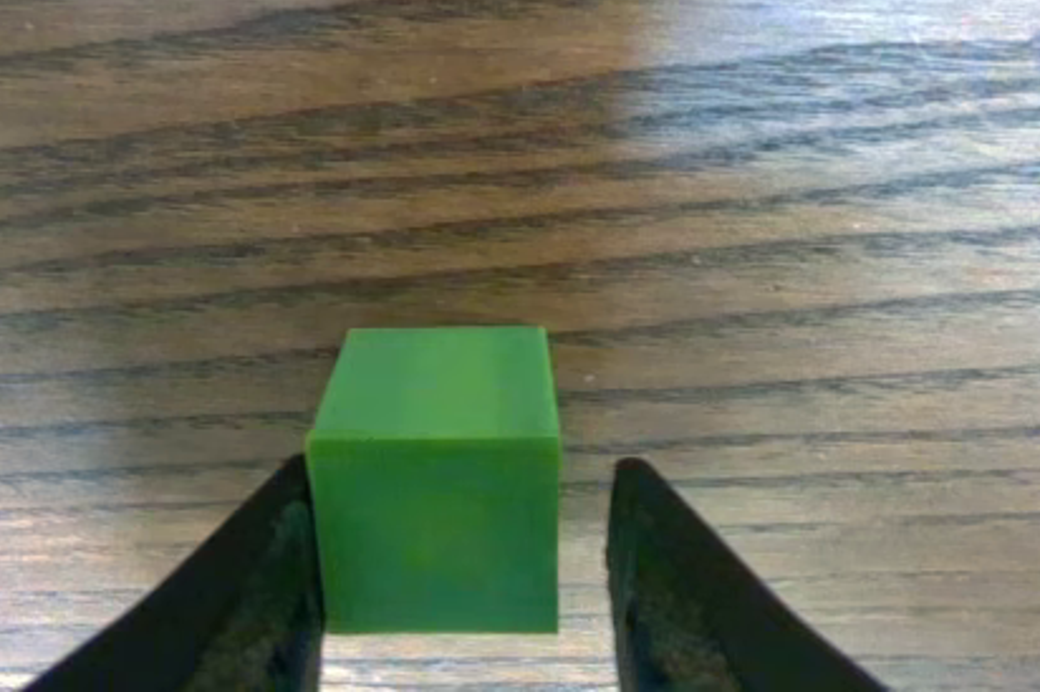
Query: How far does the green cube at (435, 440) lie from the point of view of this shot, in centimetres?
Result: roughly 8.1 centimetres
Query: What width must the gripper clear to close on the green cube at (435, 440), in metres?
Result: roughly 0.024 metres
